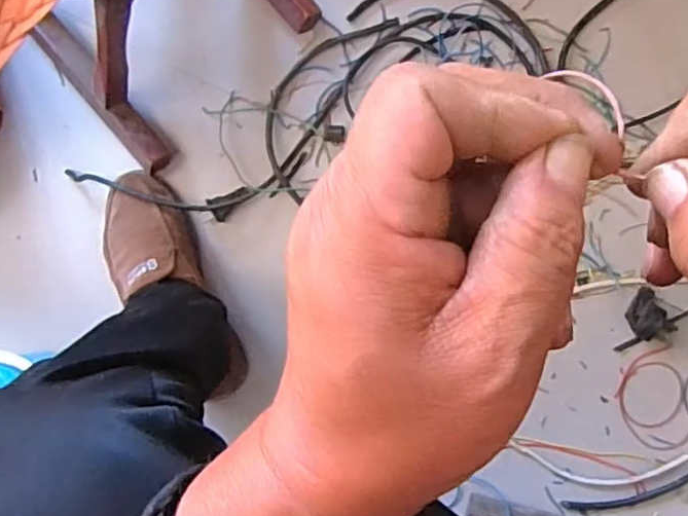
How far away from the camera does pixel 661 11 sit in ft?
2.106

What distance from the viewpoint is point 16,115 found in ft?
2.494

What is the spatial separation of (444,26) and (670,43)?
22.4 cm

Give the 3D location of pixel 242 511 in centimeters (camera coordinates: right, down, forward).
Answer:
(-2.9, 7.3, 18.7)

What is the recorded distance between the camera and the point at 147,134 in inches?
28.54

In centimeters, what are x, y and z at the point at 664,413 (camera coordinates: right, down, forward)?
(32.9, 16.0, 64.9)

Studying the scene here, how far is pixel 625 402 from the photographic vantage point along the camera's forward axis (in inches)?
26.01

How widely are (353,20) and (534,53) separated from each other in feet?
0.624

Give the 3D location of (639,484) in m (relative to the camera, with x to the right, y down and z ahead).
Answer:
(0.306, 0.235, 0.655)

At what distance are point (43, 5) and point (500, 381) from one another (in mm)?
434

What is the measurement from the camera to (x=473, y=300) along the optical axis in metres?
0.159

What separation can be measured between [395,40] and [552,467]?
1.558 feet

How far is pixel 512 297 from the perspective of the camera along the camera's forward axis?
156 mm

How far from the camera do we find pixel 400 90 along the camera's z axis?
6.18 inches

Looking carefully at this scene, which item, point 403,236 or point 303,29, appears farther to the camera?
point 303,29

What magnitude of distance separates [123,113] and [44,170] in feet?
0.428

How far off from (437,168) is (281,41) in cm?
60.0

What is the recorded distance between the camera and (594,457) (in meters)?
0.666

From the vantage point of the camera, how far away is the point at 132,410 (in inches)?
14.28

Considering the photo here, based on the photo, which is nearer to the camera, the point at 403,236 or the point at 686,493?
the point at 403,236
